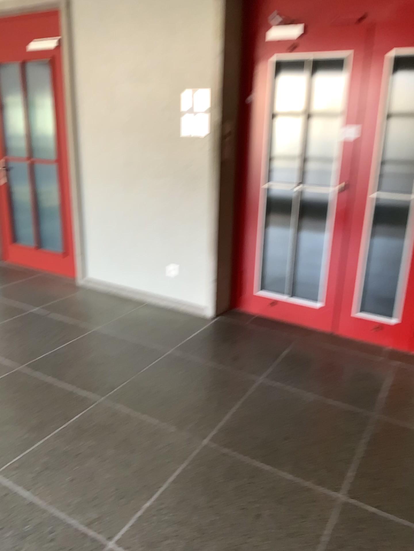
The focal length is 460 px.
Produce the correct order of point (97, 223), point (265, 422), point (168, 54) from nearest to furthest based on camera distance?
point (265, 422) → point (168, 54) → point (97, 223)

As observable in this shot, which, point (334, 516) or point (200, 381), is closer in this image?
point (334, 516)

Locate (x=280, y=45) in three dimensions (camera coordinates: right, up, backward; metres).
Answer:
(0.50, 1.58, -3.17)

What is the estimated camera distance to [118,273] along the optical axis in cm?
418

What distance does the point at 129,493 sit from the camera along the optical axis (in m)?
1.92

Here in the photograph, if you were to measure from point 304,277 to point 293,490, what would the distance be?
1840 mm

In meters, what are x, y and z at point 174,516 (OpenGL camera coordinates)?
(-0.13, -0.96, -1.81)

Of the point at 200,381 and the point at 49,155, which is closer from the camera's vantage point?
the point at 200,381

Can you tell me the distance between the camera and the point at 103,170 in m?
3.97

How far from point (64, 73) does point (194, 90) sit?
136 centimetres

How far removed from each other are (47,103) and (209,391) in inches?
121

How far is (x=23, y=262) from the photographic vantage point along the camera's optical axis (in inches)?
192

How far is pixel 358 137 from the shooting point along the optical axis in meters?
3.06

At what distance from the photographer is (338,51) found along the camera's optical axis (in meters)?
2.99

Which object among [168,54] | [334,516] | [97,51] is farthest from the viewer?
[97,51]

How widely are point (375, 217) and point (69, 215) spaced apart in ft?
9.00

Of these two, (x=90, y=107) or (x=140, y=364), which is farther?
(x=90, y=107)

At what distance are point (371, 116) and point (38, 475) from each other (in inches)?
110

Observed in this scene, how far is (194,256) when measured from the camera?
12.2 feet

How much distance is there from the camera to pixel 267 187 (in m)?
3.50

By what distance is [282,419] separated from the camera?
243 cm

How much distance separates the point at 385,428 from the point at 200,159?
2.20m

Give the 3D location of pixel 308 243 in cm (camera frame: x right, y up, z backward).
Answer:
(75, 23, -343)
